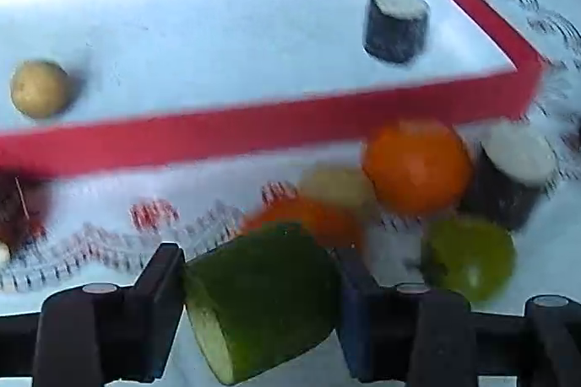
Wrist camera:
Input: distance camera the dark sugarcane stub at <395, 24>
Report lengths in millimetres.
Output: 330 millimetres or so.
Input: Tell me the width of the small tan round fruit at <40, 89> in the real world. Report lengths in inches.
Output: Something like 1.2 inches.
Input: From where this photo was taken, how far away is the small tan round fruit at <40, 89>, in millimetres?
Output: Estimated at 278 millimetres.
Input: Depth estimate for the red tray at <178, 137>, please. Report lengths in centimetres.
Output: I'd say 25.7 centimetres.
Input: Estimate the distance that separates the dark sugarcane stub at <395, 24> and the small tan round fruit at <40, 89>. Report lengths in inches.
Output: Just about 7.2 inches.
